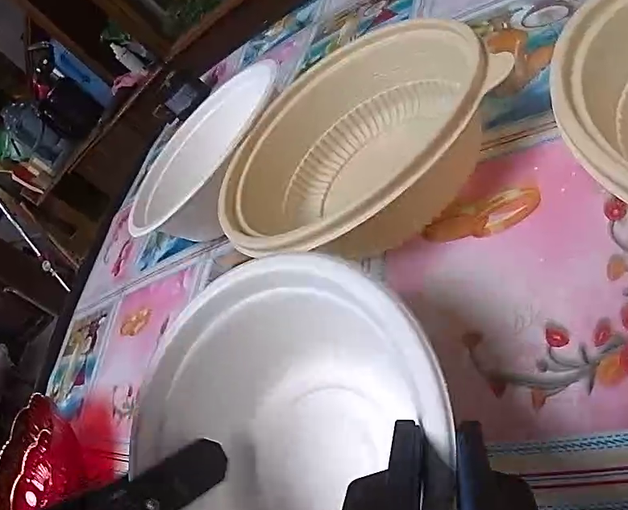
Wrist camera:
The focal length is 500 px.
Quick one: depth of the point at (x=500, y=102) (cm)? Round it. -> 23cm
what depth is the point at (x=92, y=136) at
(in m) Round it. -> 1.61m
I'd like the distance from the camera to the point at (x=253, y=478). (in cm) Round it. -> 18cm
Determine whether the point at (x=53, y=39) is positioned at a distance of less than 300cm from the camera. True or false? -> True
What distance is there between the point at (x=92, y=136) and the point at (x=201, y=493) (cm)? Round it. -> 171cm
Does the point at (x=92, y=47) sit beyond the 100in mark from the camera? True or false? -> False
